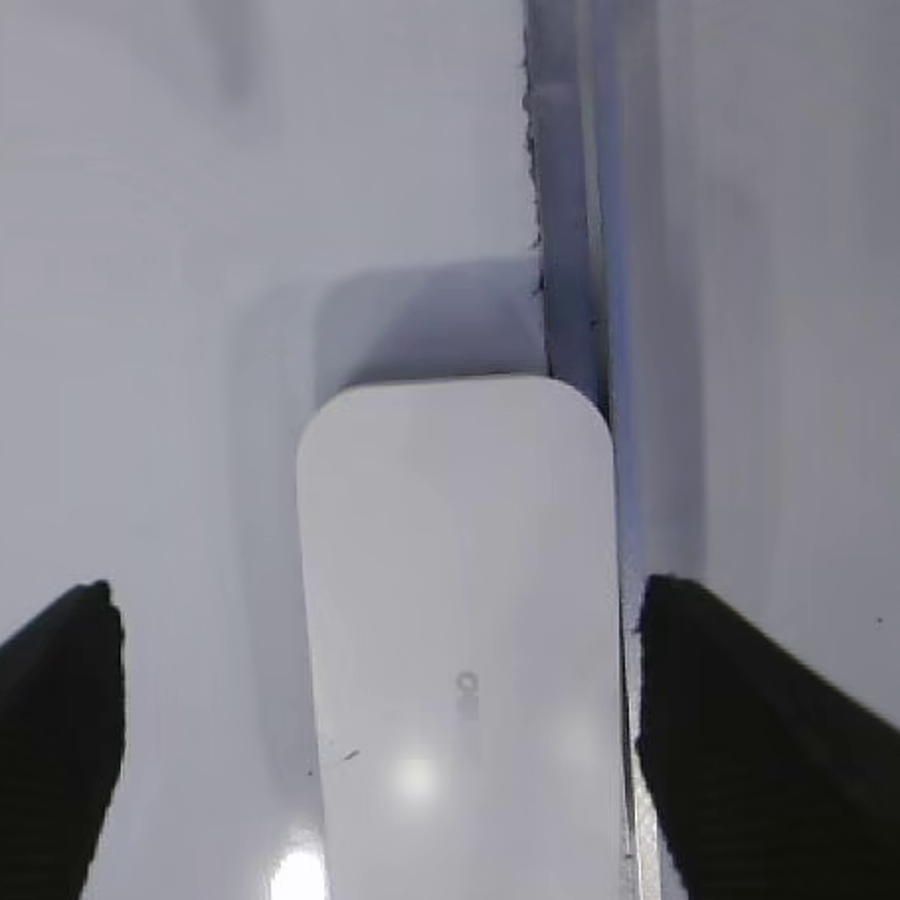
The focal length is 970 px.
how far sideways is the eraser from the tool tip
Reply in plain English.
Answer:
Roughly 1.8cm right for the eraser.
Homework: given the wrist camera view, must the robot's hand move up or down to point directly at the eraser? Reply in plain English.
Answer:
Down, toward the eraser.
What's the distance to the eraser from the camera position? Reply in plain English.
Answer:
I'd say 19.9cm.
